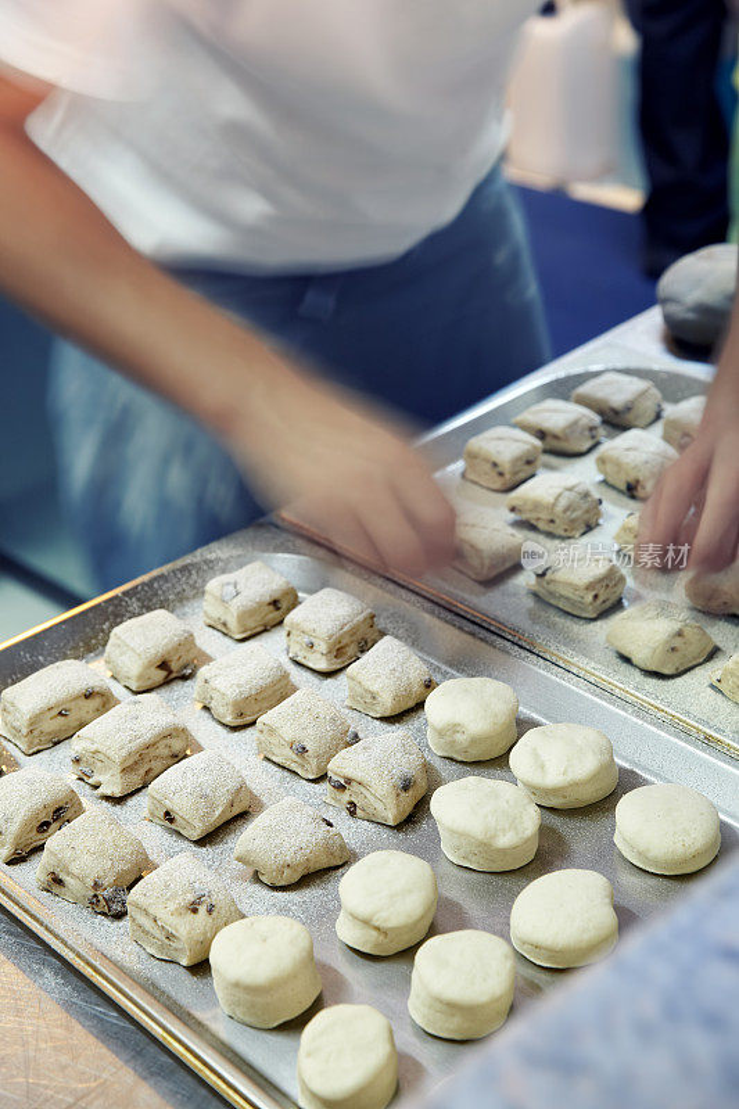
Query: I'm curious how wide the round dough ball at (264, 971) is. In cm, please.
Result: roughly 5.5 centimetres
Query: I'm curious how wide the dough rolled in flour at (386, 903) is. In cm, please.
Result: roughly 5.6 centimetres
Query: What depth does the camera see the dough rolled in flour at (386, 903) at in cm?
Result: roughly 90.0 centimetres
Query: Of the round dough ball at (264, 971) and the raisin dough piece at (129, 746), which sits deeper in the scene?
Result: the raisin dough piece
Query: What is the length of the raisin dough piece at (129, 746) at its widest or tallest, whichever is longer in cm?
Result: roughly 6.7 centimetres
